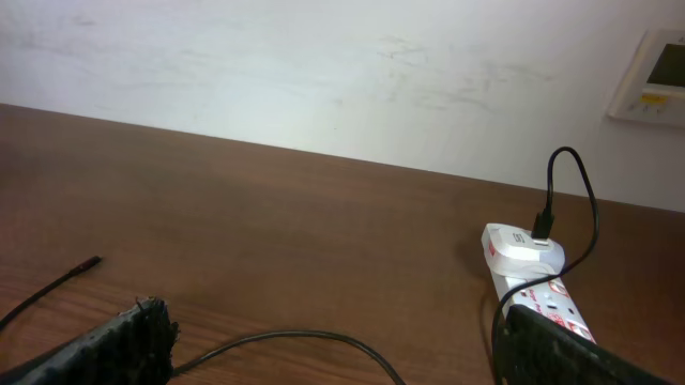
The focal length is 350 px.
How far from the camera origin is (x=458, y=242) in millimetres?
439

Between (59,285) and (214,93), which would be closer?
(59,285)

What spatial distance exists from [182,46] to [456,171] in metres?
0.525

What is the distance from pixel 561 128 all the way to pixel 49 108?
0.950 meters

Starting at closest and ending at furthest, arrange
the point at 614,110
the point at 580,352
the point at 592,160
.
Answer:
the point at 580,352 < the point at 614,110 < the point at 592,160

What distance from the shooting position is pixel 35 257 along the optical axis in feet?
1.115

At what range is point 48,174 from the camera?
48.0cm

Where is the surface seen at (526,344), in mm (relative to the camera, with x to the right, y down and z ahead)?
(45, 37, 83)

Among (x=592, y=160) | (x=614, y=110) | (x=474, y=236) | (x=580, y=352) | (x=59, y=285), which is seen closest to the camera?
(x=580, y=352)

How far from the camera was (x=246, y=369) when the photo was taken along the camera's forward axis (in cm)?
26.1

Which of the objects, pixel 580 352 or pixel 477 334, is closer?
pixel 580 352

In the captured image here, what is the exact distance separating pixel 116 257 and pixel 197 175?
0.638 feet

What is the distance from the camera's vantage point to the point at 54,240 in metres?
0.365

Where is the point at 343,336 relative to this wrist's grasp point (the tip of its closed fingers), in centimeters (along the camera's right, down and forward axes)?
(0.3, 8.9, 20.1)

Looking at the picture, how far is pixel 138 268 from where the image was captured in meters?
0.341

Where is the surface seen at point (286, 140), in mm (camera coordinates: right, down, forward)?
(-98, -94, 644)

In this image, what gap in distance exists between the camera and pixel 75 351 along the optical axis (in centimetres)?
6.3

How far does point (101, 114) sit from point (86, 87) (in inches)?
2.16

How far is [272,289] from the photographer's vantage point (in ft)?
1.105

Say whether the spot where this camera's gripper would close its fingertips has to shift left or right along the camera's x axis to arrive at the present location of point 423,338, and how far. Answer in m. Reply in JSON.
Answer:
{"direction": "right", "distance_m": 0.074}

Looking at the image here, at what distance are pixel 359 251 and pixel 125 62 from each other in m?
0.553

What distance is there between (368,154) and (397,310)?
352 mm

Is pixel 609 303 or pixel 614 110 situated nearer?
pixel 609 303

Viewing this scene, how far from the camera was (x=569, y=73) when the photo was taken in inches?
20.52

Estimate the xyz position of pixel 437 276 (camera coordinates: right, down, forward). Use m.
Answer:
(0.107, 0.093, 0.379)

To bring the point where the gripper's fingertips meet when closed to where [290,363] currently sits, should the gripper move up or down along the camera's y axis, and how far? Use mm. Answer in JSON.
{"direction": "down", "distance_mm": 99}

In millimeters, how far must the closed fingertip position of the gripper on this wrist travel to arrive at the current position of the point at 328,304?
242
